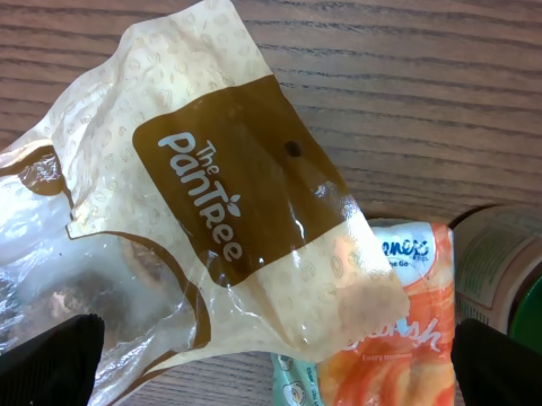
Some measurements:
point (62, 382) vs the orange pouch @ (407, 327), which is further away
The orange pouch @ (407, 327).

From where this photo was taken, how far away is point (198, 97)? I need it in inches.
About 5.6in.

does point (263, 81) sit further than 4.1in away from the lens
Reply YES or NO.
YES.

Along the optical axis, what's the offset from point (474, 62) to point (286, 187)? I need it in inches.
About -1.0in.

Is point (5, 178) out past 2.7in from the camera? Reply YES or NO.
YES.

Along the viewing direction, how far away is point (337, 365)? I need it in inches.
About 5.7in.

